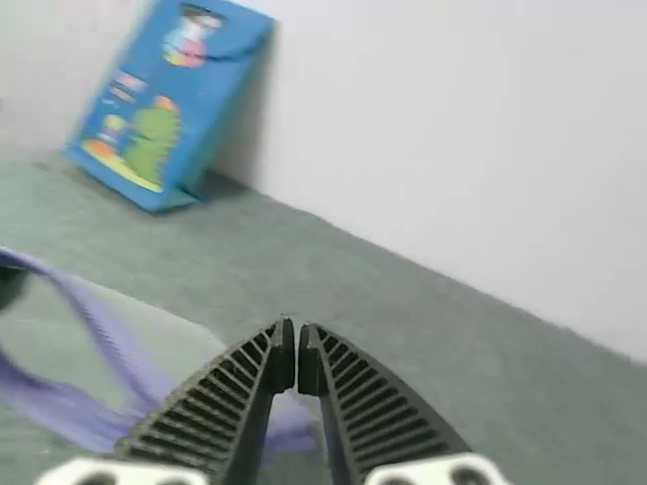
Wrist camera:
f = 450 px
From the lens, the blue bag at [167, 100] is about 55.2 centimetres away.
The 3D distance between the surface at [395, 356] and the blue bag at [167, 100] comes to 40.3 centimetres.
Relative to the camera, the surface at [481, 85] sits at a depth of 43.4 centimetres.
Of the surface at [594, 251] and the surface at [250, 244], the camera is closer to the surface at [594, 251].
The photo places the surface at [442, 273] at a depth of 52.2 centimetres.
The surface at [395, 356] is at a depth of 39.9 centimetres.
